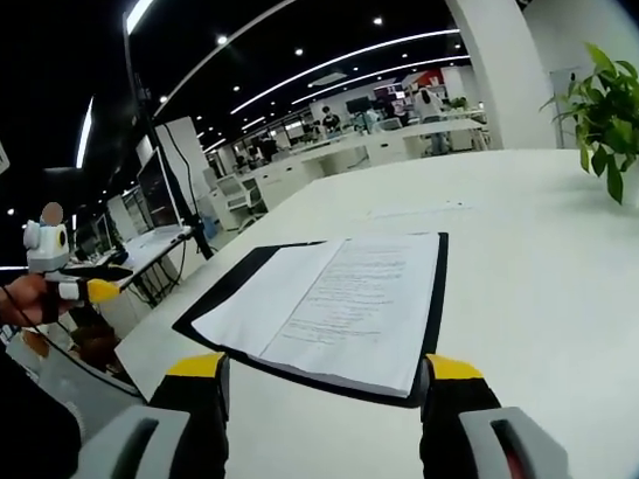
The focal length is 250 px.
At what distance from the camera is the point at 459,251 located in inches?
13.66

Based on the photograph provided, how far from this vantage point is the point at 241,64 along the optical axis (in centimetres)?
351.6

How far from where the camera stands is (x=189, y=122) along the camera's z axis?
13.935 feet

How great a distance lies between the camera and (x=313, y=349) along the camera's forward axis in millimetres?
265

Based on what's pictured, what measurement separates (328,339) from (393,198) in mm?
495

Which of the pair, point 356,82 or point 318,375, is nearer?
point 318,375

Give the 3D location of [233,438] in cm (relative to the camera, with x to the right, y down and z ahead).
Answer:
(-9.3, 20.9, 18.7)

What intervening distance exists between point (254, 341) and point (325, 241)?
0.296 m

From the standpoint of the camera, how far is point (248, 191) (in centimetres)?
329.1

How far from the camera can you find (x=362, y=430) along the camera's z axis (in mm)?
168

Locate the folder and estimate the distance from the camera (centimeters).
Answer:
(433, 306), 27.1 centimeters

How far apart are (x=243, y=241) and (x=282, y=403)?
61.9 cm

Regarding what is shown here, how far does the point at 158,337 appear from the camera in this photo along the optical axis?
41.6cm

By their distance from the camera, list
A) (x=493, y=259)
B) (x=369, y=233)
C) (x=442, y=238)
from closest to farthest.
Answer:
1. (x=493, y=259)
2. (x=442, y=238)
3. (x=369, y=233)

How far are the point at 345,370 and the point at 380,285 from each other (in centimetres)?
14.2

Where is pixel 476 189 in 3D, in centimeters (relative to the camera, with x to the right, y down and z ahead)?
(39.8, -13.2, 53.4)

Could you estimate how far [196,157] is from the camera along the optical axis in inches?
167.22

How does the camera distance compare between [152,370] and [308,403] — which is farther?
[152,370]
